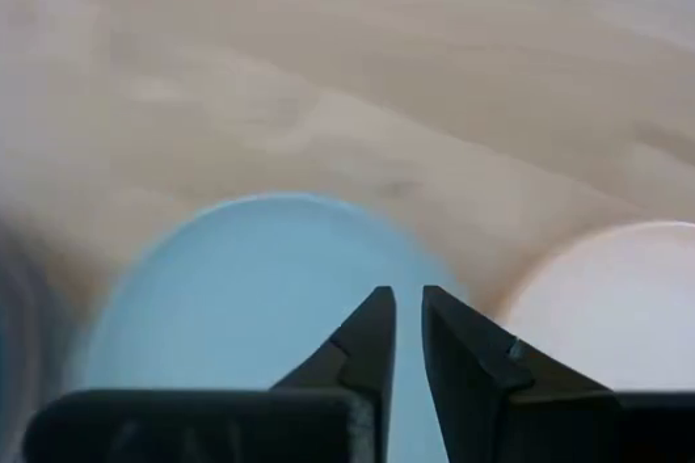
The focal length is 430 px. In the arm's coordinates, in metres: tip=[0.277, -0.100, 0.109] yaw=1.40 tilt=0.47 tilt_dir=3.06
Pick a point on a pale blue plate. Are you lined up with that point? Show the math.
Pale blue plate: pixel (232, 301)
Going straight down, the gripper lands at: (393, 287)
Gap right in the picture ≈ -0.085 m
Gap up in the picture ≈ -0.007 m
Picture right, in the arm's axes = (cos(yaw), sin(yaw)) = (cos(1.40), sin(1.40)) = (0.170, 0.985)
Picture up, in the arm's axes = (-sin(yaw), cos(yaw)) = (-0.985, 0.170)
Move = gap right * picture right + gap up * picture up = -0.085 * (0.170, 0.985) + (-0.007) * (-0.985, 0.170) = (-0.008, -0.085) m
New position = tip + move = (0.277, -0.100) + (-0.008, -0.085) = (0.269, -0.185) m
Length of the move = sqrt((-0.008)^2 + (-0.085)^2) = 0.085 m
Lined up (within 0.02 m)? 0.085 >= 0.02, so no
